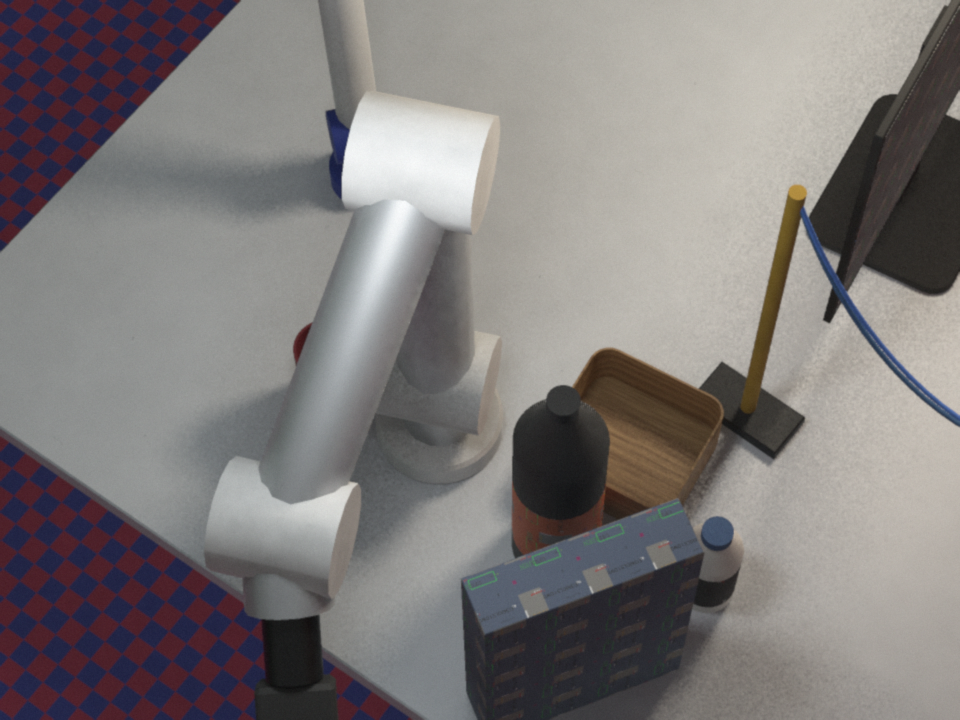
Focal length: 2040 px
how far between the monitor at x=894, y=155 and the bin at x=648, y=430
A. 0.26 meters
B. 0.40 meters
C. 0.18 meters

B

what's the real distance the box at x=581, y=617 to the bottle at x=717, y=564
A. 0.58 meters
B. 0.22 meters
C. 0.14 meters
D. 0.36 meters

B

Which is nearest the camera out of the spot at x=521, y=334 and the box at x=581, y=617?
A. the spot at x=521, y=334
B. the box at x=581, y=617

B

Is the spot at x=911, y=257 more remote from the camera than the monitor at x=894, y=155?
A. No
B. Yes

B

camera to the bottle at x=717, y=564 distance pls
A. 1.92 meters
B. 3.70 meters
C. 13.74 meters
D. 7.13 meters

A

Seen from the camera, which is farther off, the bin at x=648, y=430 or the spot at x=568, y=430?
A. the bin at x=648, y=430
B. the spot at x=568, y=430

A

